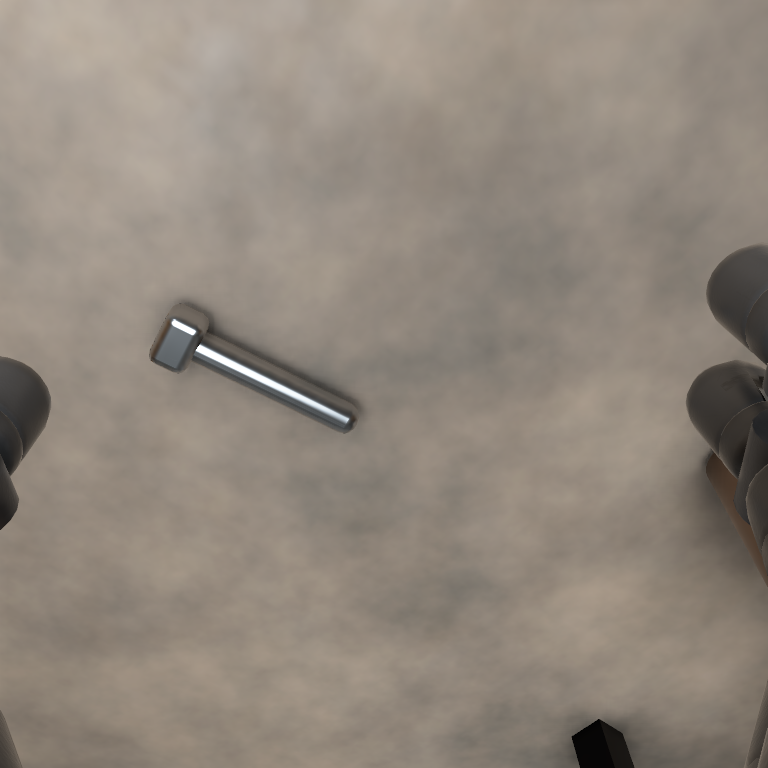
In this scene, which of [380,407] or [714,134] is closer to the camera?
[714,134]

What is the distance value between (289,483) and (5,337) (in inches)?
7.21

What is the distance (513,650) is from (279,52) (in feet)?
1.417

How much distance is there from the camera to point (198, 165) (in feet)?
1.118

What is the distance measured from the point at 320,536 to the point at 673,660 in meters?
0.295

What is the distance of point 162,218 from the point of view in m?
0.353

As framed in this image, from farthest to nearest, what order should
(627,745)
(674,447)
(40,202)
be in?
(627,745), (674,447), (40,202)

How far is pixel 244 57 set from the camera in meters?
0.318

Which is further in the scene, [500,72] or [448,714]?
[448,714]

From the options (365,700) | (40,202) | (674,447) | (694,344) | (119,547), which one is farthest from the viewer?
(365,700)

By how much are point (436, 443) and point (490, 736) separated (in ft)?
0.977

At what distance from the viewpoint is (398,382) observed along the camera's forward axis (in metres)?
0.404

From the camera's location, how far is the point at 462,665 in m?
0.526

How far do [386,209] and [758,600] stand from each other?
1.289ft

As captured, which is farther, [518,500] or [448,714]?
[448,714]

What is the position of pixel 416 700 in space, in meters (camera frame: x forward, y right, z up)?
(0.545, 0.026, -0.250)

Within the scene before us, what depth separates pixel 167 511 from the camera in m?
0.447

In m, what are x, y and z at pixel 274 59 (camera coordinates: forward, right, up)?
(0.318, -0.051, 0.150)

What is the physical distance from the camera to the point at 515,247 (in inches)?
14.38

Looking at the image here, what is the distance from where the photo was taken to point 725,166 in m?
0.347

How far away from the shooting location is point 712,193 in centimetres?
35.4

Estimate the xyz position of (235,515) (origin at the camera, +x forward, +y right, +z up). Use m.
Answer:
(0.449, -0.097, -0.086)

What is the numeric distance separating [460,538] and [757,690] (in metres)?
0.295
